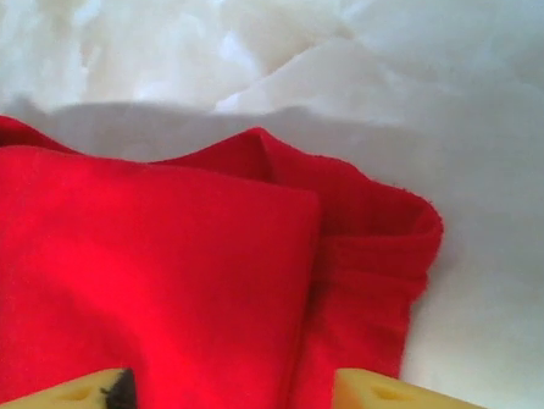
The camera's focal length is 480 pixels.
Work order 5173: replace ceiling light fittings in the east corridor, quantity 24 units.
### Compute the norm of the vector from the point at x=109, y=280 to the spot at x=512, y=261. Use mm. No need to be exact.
About 112 mm.

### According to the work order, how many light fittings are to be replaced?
The work order specifies 24 light fittings.

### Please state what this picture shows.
The picture shows a folded piece of red cloth lying on a pale, marbled surface, with two yellow gripper tips at the bottom edge.

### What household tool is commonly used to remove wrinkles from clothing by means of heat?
A clothes iron

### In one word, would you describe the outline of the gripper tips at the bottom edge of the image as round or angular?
Angular

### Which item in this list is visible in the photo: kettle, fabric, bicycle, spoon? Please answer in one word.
Fabric

